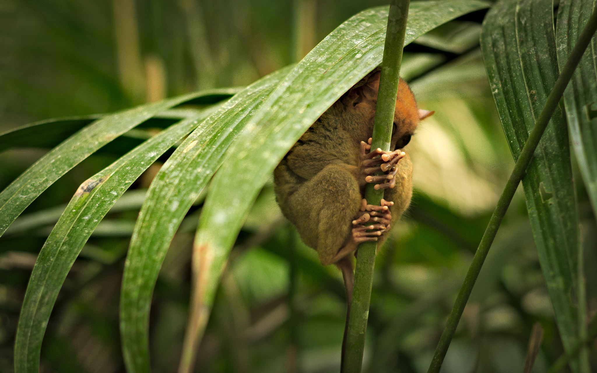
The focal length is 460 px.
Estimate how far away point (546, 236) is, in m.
0.152
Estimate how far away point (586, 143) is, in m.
0.149
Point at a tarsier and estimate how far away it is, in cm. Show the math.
Pixel: (347, 173)
Opposite edges: (319, 256), (379, 71)
Size in the image = √((379 - 319)² + (256 - 71)²) = 194 px
Actual size ≈ 10.5 cm
Depth = focal length · actual size / size in the image = 460 · 10.5 / 194 = 24.9 cm
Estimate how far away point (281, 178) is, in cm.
25.8
